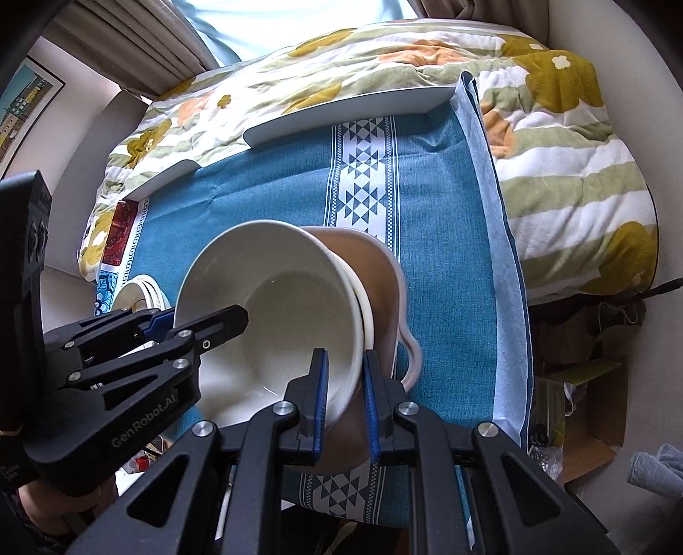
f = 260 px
the spot at pixel 477,303 depth estimate: 17.2 cm
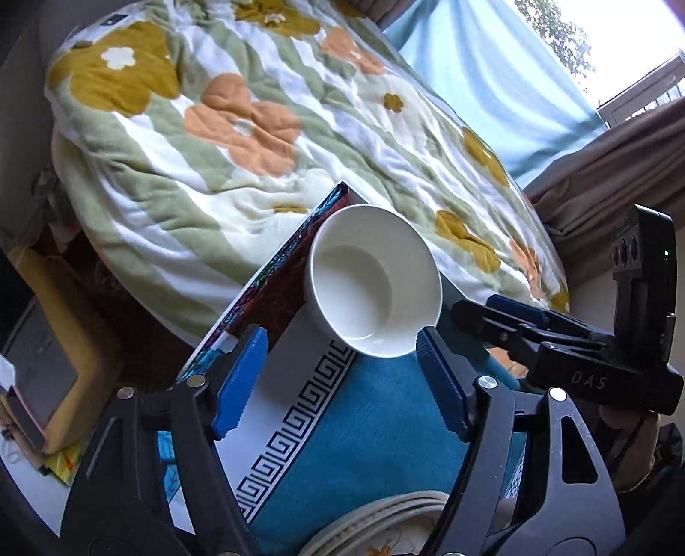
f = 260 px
the spot at pixel 263,445 depth estimate: 15.2 cm
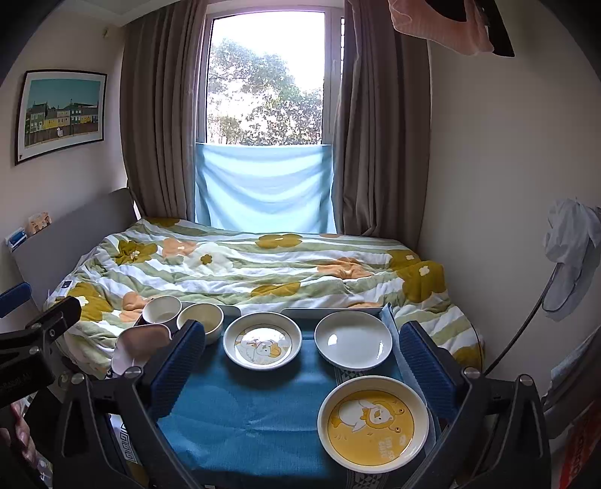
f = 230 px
the spot at pixel 126,192 depth estimate: 126.7 cm
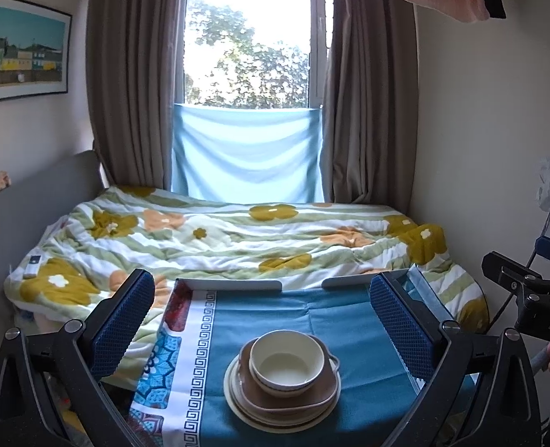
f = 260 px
the spot at pixel 250,287 depth estimate: 62.6 cm
